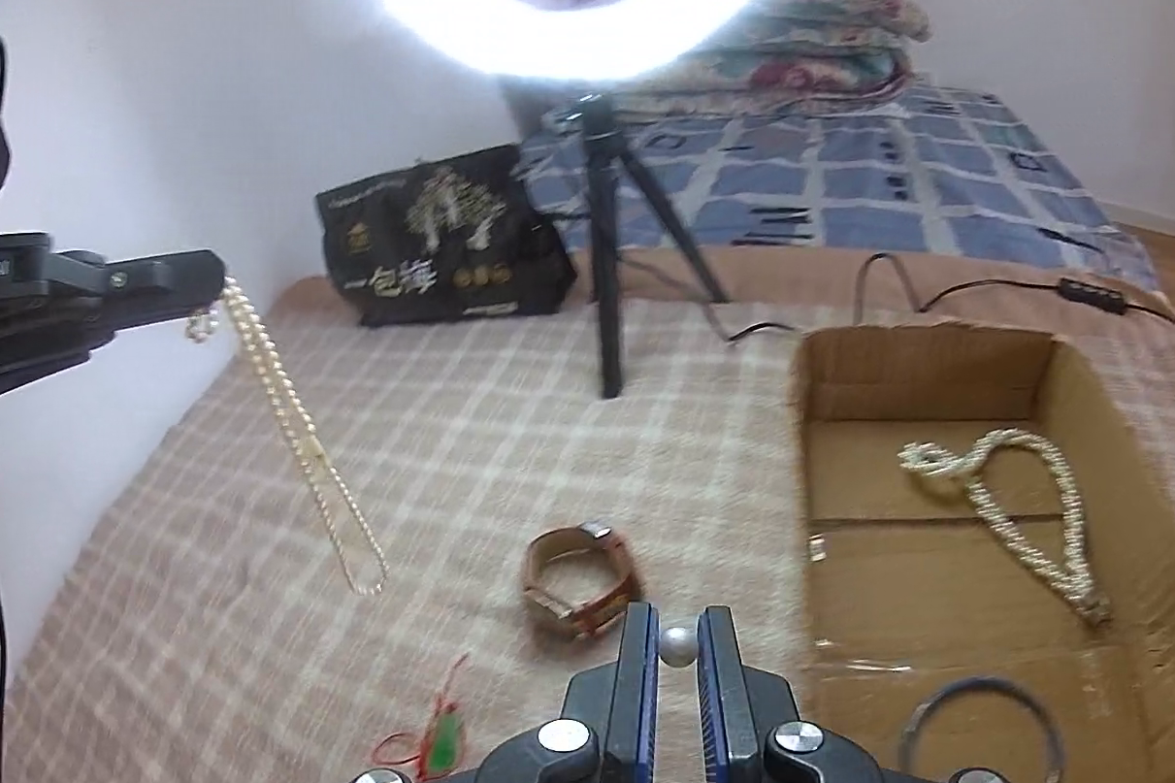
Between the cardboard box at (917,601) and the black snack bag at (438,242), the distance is 46.0 cm.
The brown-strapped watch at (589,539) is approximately 5.6 cm in width.
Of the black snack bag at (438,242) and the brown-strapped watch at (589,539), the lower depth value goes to the brown-strapped watch.
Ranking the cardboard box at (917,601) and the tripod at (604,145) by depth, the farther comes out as the tripod.
